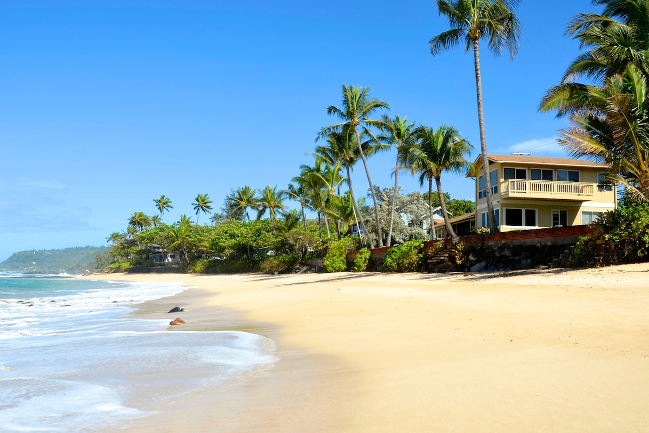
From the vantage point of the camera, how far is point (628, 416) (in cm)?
364

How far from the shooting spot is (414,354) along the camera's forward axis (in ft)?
20.8

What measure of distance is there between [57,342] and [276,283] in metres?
19.5

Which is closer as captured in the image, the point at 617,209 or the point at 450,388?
the point at 450,388

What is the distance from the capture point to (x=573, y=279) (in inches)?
489

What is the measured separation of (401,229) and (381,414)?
128ft

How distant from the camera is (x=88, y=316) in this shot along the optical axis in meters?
14.4

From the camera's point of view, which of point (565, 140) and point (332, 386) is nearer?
point (332, 386)

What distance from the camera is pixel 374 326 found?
8875 millimetres

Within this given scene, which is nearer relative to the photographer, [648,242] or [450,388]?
[450,388]

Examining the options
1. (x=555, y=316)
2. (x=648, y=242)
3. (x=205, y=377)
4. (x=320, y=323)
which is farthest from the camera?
(x=648, y=242)

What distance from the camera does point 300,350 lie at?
741 cm

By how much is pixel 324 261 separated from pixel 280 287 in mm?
12135

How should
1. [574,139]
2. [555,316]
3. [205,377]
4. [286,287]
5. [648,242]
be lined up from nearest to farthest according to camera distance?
1. [205,377]
2. [555,316]
3. [648,242]
4. [574,139]
5. [286,287]

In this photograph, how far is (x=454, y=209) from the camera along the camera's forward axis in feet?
185

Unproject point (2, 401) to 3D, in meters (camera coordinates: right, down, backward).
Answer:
(-3.20, 1.83, -5.11)

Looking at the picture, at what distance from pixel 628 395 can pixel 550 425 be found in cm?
91

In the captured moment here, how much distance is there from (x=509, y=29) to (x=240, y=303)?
52.3 ft

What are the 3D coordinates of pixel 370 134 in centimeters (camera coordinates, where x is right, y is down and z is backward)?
(310, -556, -3494)

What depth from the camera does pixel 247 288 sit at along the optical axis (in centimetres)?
2650

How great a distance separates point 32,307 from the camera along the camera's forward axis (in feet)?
60.8

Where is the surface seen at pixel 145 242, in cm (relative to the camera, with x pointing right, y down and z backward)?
(-2605, 382, -7500)

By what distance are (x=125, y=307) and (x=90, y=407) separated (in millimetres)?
13846
